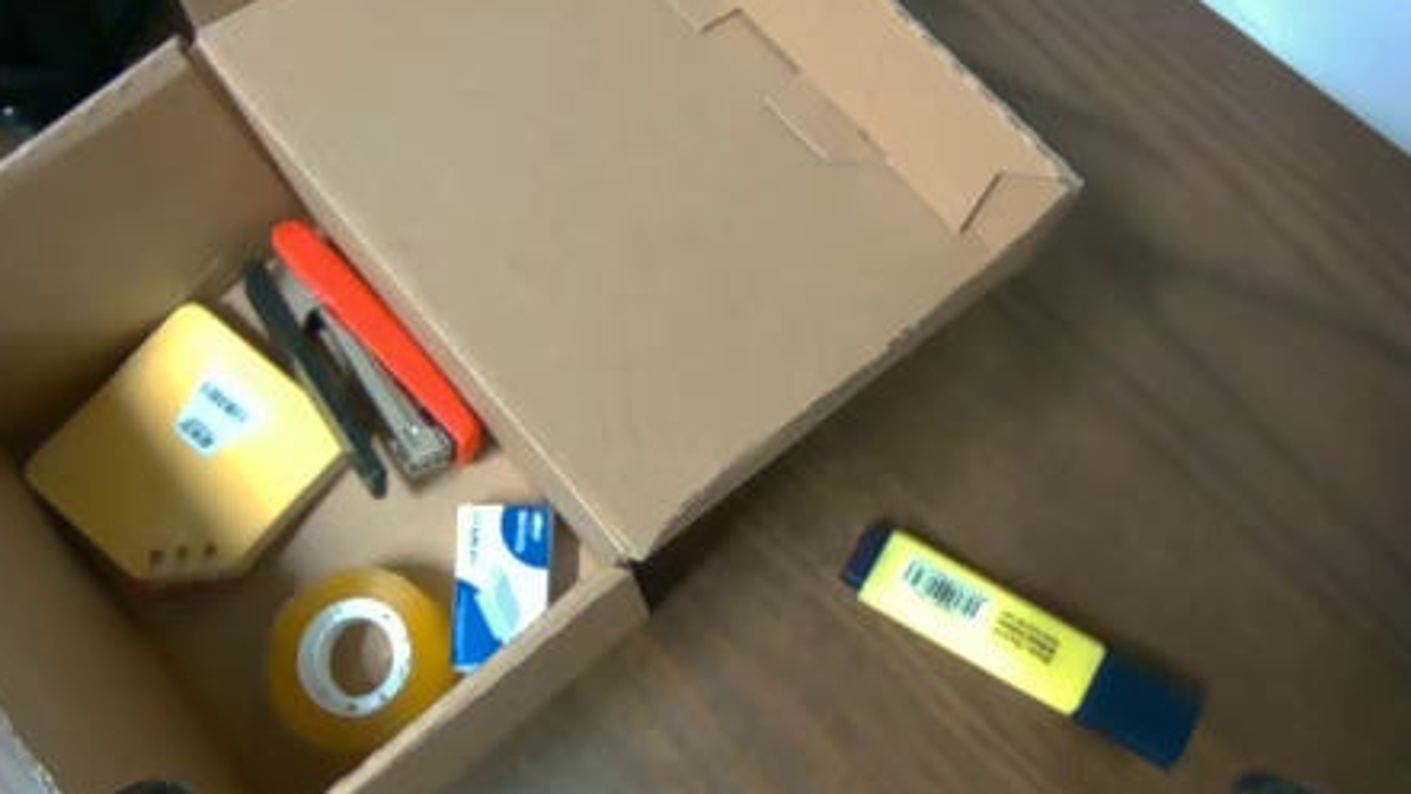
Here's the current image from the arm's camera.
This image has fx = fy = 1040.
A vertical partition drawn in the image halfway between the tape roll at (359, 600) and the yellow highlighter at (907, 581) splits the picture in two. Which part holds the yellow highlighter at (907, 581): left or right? right
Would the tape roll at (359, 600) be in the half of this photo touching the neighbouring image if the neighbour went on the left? yes
